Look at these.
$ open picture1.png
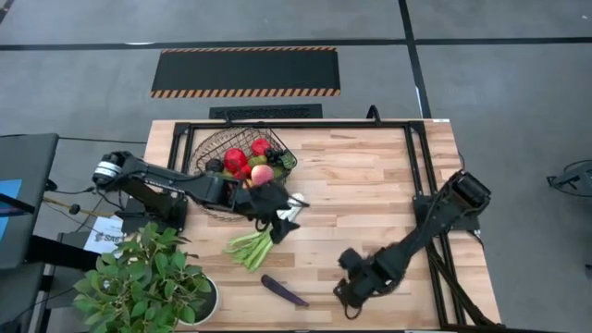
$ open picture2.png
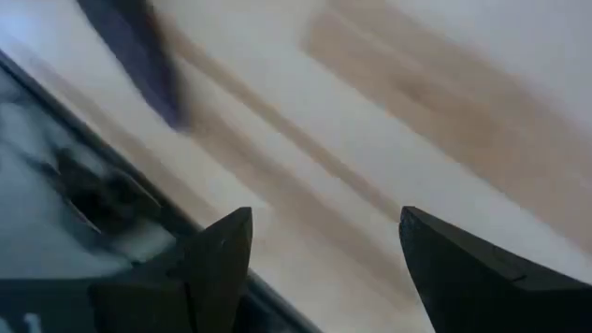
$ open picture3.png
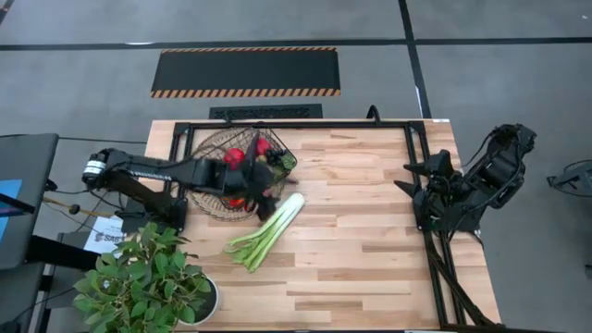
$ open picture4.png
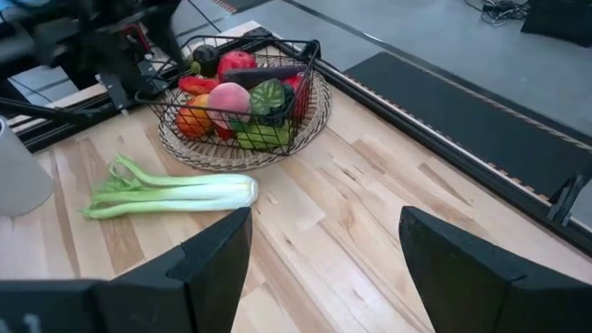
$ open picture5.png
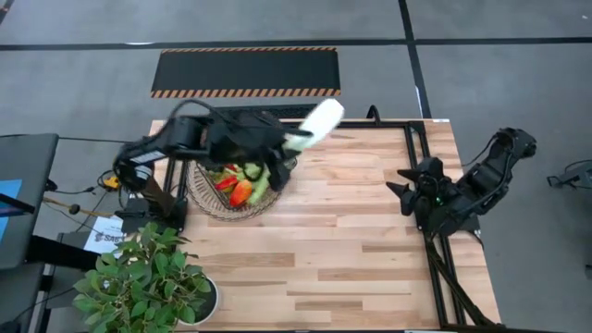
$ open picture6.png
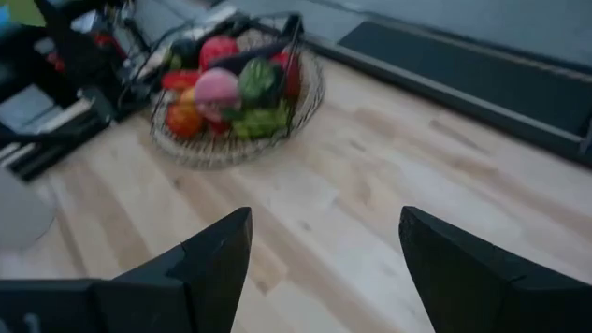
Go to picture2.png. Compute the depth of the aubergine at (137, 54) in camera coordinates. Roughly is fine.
18 centimeters
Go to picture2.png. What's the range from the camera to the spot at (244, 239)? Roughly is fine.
10 centimeters
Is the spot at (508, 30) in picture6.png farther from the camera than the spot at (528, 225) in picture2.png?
Yes
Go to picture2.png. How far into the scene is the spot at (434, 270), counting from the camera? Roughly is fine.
8 centimeters
